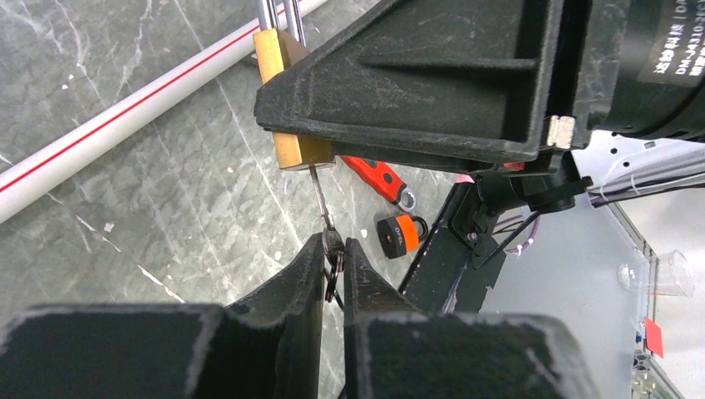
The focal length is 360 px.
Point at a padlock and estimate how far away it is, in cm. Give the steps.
Position in the image: (400, 236)
Opposite edges: (398, 216), (409, 251)
Span in pixels = √((409 − 398)² + (251 − 216)²) = 37 px
Real span ≈ 4.2 cm
Distance from the camera = focal length × real span ÷ span in pixels = 360 × 4.2 ÷ 37 = 40.9 cm
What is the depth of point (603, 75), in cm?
9.9
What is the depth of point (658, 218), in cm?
91.8
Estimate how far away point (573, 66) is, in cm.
10.4
